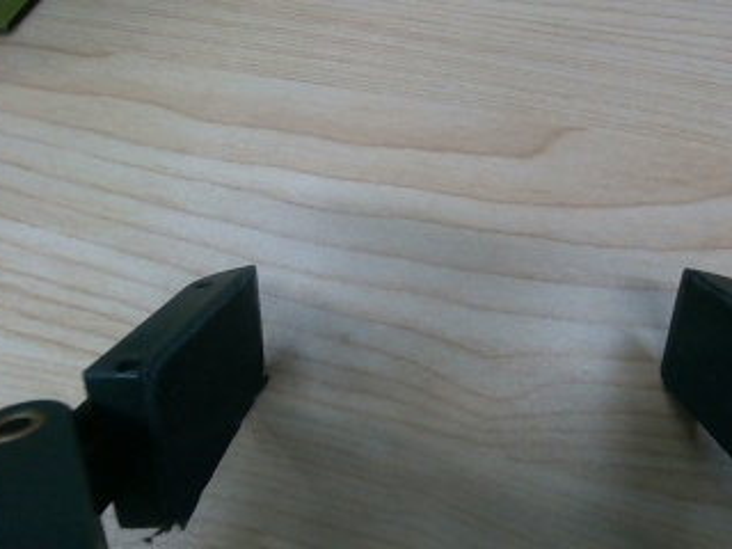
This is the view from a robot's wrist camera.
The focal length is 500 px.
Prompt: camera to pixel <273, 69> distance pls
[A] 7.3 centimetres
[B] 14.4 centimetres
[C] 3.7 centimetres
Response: B

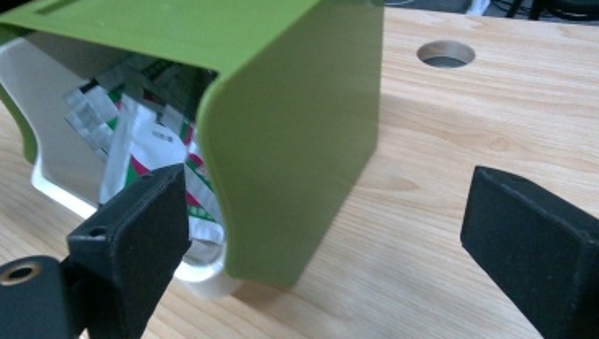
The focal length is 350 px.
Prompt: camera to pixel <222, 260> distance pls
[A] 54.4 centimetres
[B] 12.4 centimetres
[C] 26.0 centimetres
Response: B

